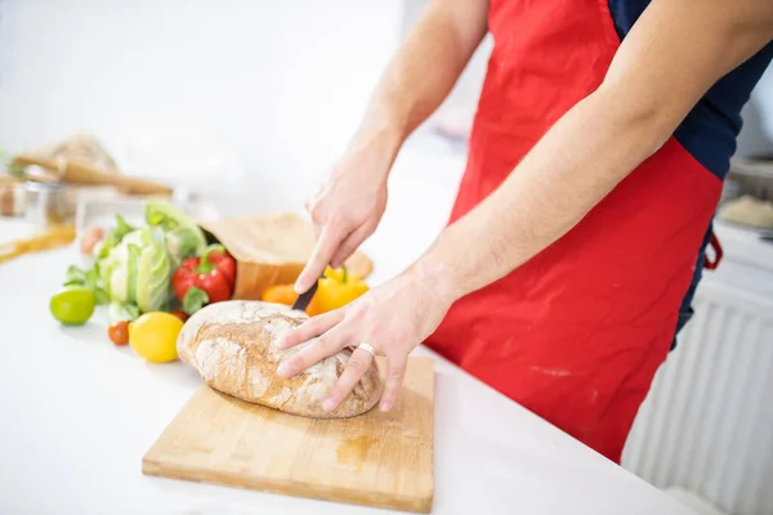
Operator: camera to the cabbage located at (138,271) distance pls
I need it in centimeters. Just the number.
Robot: 137.7
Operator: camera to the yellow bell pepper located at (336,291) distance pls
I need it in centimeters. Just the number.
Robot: 144.9
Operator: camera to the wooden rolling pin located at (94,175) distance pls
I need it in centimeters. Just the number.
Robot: 197.5
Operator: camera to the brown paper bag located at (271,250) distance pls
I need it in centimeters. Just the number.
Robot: 151.9
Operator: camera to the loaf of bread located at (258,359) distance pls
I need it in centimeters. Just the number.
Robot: 117.5
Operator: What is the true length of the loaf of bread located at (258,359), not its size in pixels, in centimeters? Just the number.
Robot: 24.4
